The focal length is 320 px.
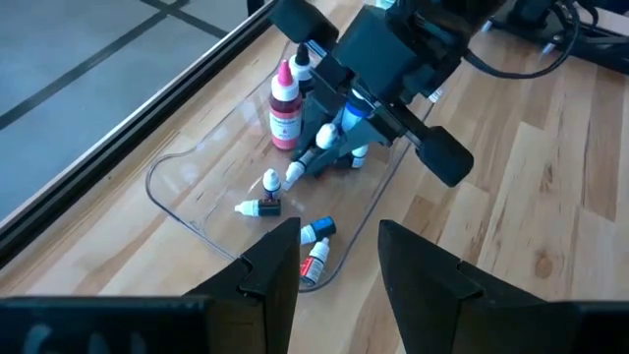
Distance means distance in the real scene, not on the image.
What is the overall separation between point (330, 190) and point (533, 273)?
0.774 ft

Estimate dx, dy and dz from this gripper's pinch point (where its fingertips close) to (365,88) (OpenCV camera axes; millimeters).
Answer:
(28, -92, 143)

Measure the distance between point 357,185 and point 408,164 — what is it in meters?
0.07

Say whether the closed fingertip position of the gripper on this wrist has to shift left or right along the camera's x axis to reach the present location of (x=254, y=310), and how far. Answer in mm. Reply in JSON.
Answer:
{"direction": "left", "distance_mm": 20}

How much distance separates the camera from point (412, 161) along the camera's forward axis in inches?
15.87

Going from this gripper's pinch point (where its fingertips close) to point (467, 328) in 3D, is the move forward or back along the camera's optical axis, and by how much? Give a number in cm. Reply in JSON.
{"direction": "back", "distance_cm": 5.2}

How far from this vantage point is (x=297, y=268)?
0.09 metres

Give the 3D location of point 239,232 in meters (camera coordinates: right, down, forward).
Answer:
(-0.082, 0.056, 0.339)

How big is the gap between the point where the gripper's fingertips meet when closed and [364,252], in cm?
23.9

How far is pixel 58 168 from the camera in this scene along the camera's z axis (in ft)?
4.32

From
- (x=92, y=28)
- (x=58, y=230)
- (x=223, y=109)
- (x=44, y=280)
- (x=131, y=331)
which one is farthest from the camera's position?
(x=92, y=28)

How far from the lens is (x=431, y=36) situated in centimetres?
22.4

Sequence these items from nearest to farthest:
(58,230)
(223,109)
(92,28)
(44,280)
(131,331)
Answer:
1. (131,331)
2. (44,280)
3. (58,230)
4. (223,109)
5. (92,28)

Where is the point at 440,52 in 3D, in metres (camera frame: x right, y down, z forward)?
(0.088, -0.090, 0.223)

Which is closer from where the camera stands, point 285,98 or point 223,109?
point 285,98

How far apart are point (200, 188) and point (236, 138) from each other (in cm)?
8.0

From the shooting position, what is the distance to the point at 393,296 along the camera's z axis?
0.09 m

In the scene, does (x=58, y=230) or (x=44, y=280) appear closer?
(x=44, y=280)

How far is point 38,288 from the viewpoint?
0.29 m

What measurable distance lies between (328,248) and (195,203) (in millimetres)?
156

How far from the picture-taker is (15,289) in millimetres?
293

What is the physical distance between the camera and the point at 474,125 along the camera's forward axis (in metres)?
0.44

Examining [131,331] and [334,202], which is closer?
[131,331]

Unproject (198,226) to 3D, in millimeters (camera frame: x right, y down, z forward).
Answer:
(-127, 50, 339)

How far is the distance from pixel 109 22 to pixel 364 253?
220.1 centimetres

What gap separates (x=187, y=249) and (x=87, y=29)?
2093 millimetres

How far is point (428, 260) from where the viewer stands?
7.5 cm
